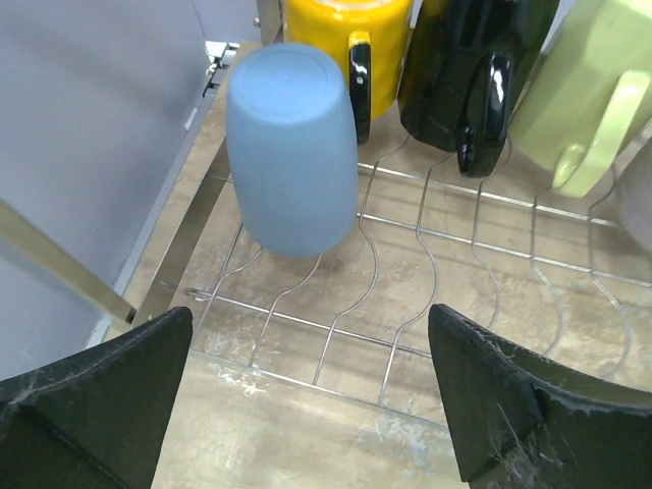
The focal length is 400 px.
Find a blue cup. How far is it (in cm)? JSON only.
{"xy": [290, 126], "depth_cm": 17.3}
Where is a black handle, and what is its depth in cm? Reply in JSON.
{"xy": [361, 48], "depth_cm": 23.2}
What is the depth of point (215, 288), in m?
0.277
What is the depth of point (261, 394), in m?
0.261
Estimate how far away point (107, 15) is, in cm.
28.3
